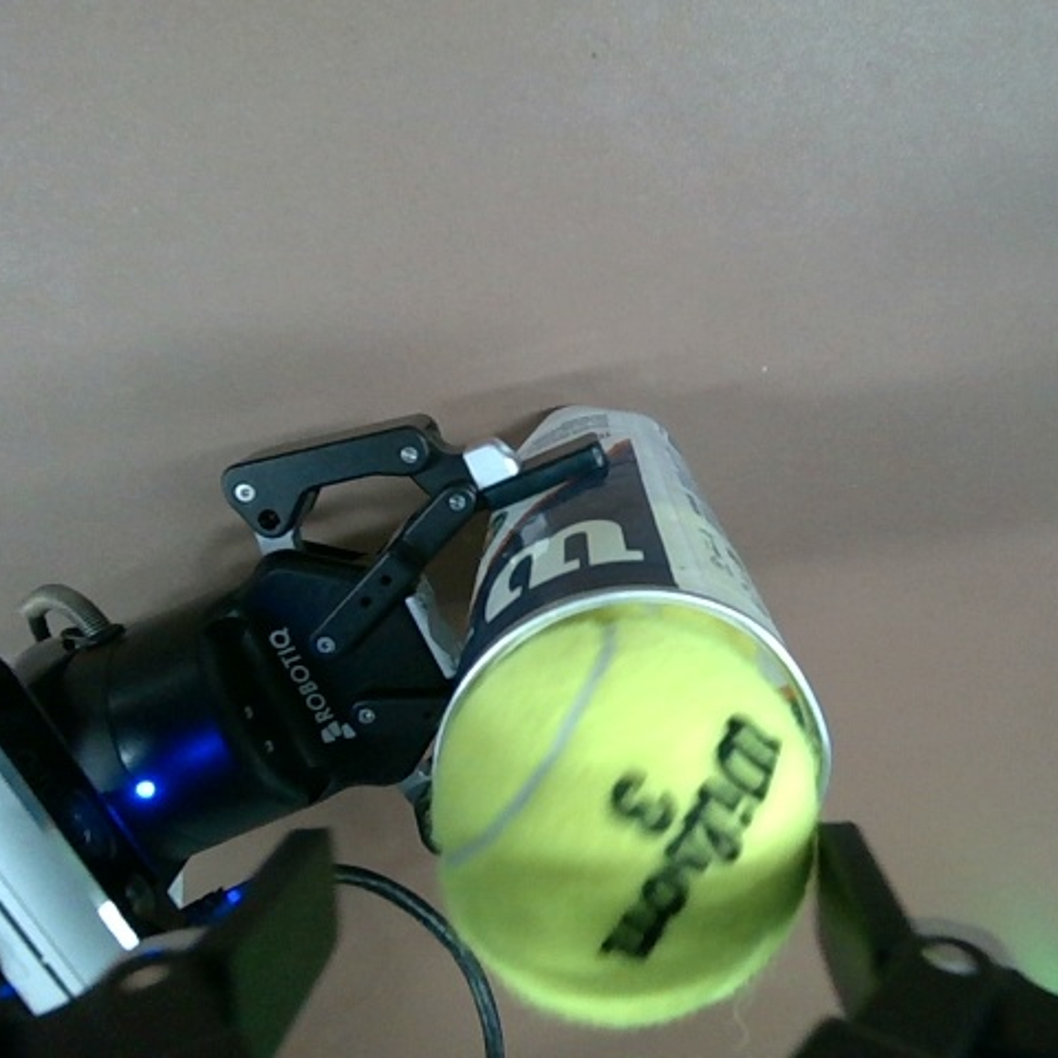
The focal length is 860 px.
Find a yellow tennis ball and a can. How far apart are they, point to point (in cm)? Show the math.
Yellow tennis ball: at (624, 776), depth ≈ 13.0 cm
Can: at (620, 534), depth ≈ 18.2 cm
Difference across the image ≈ 3.7 cm
Depth difference = 18.2 - 13.0 = 5.2 cm
Straight-line distance = sqrt(difference across the image^2 + depth difference^2) = sqrt(3.7^2 + 5.2^2) = 6.4 cm
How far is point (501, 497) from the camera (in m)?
0.24
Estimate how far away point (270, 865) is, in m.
0.13
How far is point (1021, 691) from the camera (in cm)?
41.8
